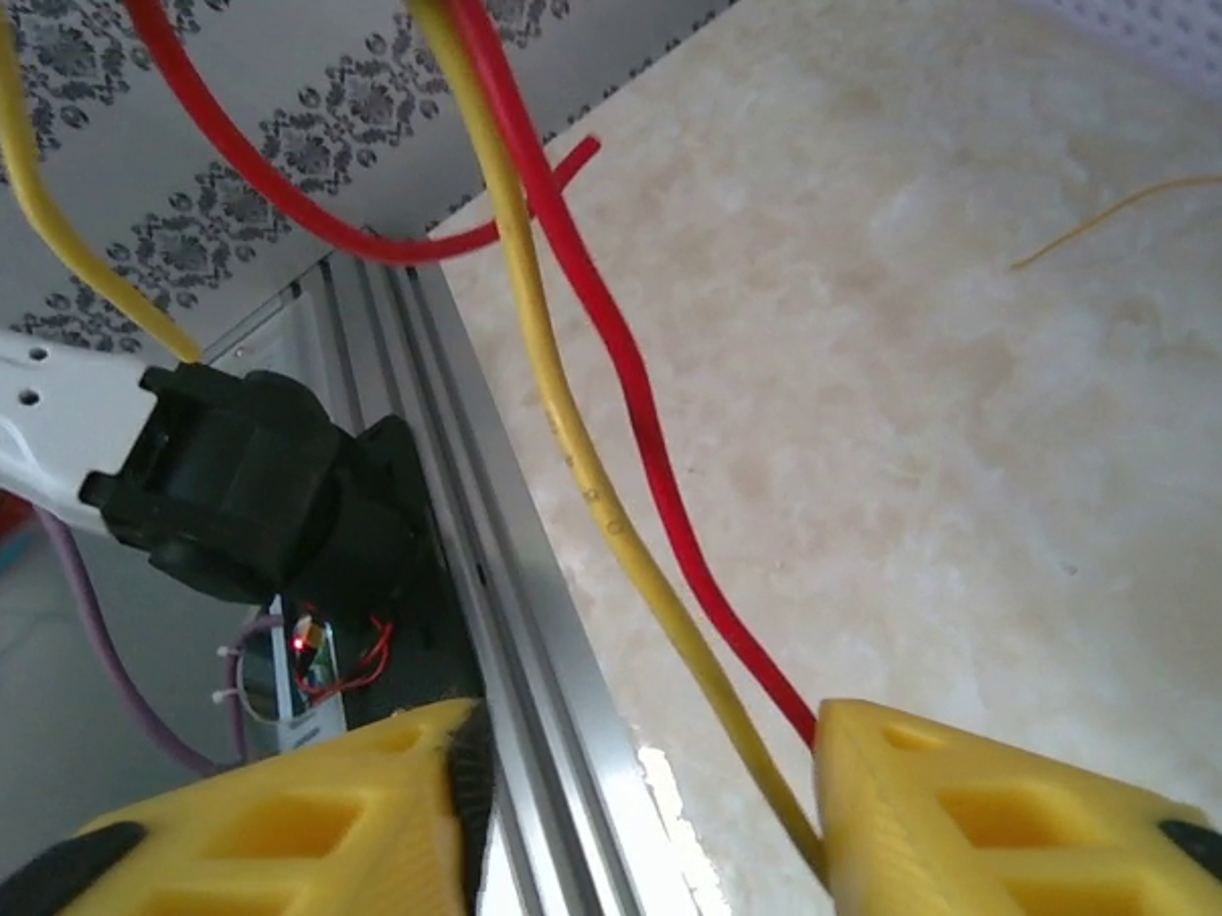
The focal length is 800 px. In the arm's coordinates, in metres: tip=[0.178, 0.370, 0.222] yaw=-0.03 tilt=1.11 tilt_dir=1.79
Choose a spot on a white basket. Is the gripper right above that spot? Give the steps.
White basket: at (1204, 13)
Where the gripper would land: (945, 889)
Error right in the image ≈ 0.166 m
Error up in the image ≈ 0.282 m
Image right, in the arm's axes = (cos(yaw), sin(yaw)) = (cos(-0.03), sin(-0.03)) = (1.000, -0.030)
Image up, in the arm's axes = (-sin(yaw), cos(yaw)) = (0.030, 1.000)
Move = error right × image right + error up × image up = 0.166 × (1.000, -0.030) + 0.282 × (0.030, 1.000) = (0.174, 0.277) m
Target = tip + move = (0.178, 0.370) + (0.174, 0.277) = (0.352, 0.647) m
Length of the move = √(0.174² + 0.277²) = 0.327 m
Lined up (within 0.02 m)? 0.327 ≥ 0.02, so no
